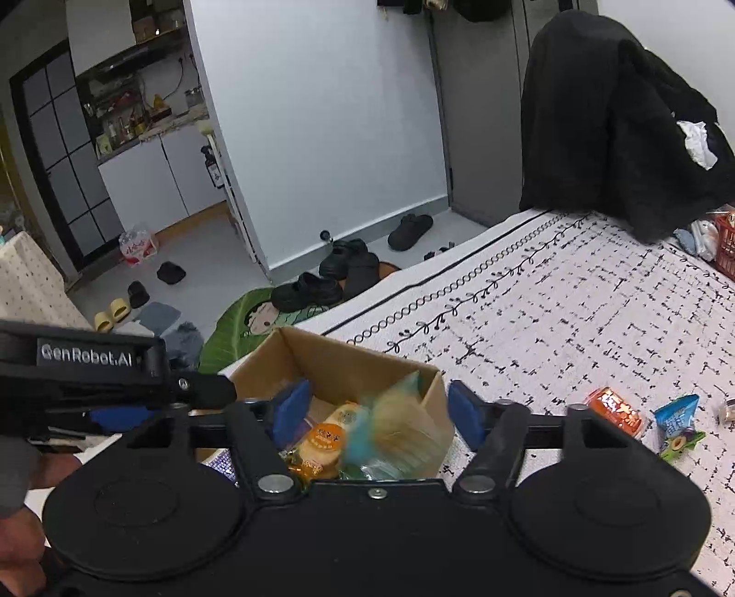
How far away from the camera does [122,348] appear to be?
0.087m

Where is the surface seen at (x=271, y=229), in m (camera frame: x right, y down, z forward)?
(-0.408, -0.281, 1.256)

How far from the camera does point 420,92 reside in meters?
1.257

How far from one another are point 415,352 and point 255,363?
0.545 ft

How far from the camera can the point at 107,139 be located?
1.687m

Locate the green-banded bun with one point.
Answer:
(395, 430)

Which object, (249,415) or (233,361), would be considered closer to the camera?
(249,415)

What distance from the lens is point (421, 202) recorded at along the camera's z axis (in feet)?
5.078

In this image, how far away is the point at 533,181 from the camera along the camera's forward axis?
0.516 metres

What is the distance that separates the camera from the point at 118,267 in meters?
1.923

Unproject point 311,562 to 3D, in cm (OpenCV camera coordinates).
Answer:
(-1.0, 3.8, 3.8)

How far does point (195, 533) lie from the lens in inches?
1.53

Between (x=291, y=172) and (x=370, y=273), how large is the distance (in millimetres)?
483

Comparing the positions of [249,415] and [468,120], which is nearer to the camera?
[249,415]

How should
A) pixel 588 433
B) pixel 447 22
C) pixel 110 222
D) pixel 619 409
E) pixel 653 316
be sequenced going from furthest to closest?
pixel 110 222, pixel 447 22, pixel 653 316, pixel 619 409, pixel 588 433

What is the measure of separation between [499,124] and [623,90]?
878mm

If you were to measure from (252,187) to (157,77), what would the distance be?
192.8 centimetres

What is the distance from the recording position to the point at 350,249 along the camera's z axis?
1.325 meters
